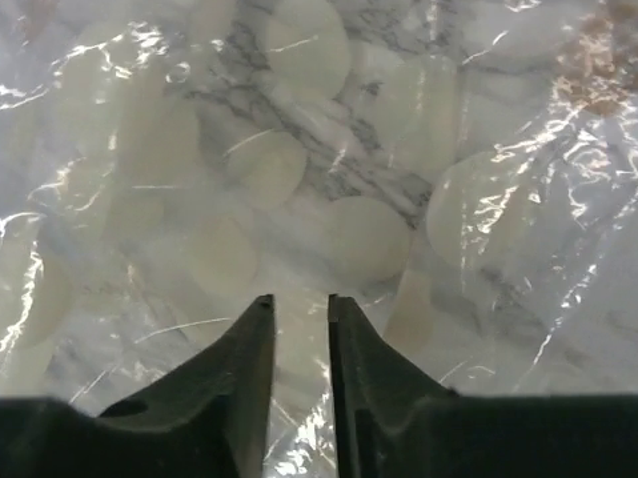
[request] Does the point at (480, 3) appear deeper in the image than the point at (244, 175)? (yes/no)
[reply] No
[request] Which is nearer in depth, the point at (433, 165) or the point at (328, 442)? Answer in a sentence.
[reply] The point at (433, 165) is the nearer one.
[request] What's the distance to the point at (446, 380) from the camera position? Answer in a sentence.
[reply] The camera is 16.6 centimetres from the point at (446, 380).
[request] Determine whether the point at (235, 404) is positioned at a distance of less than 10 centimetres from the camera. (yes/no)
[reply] Yes
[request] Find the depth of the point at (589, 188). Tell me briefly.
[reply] Roughly 12.6 centimetres from the viewpoint.
